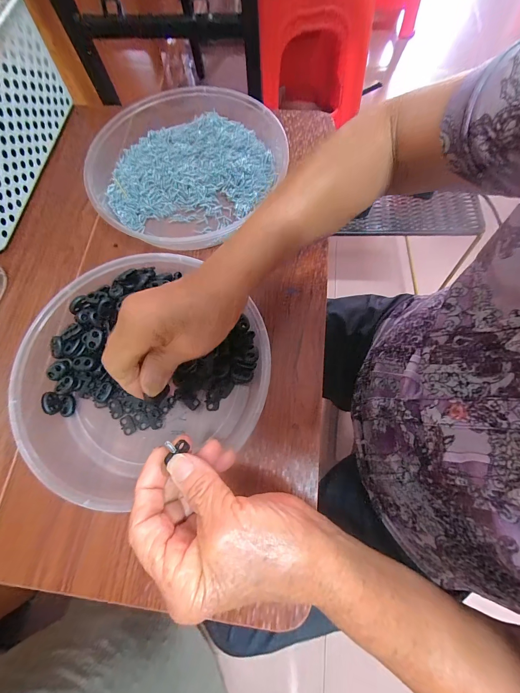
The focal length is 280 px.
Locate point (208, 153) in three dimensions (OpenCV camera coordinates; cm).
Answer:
(-6.8, -25.5, 37.5)

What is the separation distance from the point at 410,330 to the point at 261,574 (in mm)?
272

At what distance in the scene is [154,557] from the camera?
145 millimetres

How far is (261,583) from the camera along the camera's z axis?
141mm

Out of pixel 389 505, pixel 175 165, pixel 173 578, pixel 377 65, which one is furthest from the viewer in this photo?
pixel 377 65

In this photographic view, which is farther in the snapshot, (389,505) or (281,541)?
(389,505)

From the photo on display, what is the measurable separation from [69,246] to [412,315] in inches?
16.42

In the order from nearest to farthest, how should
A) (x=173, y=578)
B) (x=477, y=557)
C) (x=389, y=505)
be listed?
(x=173, y=578), (x=477, y=557), (x=389, y=505)

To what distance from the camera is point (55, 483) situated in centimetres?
22.6

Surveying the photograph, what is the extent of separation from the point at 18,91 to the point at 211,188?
0.251 m

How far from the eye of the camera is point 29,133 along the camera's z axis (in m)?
0.359

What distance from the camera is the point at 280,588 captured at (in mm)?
142

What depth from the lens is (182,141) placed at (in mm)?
390

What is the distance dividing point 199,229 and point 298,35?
96.7 cm

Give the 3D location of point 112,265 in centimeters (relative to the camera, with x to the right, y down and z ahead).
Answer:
(-15.0, -8.2, 28.8)

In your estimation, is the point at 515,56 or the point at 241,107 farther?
the point at 241,107

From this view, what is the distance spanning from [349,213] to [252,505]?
0.245 metres

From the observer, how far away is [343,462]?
0.442 metres

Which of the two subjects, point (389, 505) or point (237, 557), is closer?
point (237, 557)

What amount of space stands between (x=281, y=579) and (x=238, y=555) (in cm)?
2.5

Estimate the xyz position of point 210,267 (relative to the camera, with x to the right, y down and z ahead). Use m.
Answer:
(-0.036, -0.057, 0.206)

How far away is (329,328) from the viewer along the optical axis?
0.416 metres

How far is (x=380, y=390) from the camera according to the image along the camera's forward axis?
1.011 feet
